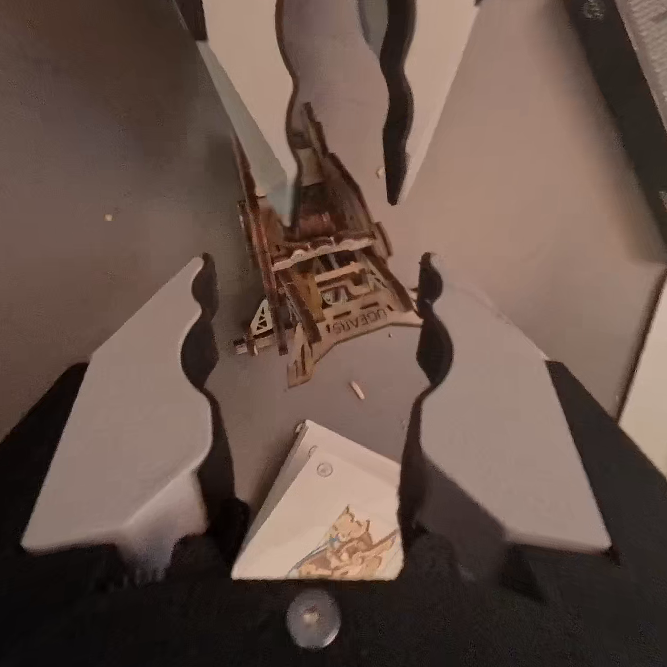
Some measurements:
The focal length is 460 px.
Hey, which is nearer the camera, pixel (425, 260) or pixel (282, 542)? Pixel (425, 260)
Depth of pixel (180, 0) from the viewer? 4.1 inches
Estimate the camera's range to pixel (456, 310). 4.2 inches
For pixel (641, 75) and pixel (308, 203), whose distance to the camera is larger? Pixel (641, 75)
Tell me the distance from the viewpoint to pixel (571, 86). 9.1 inches
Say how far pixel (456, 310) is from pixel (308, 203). 3.3 inches
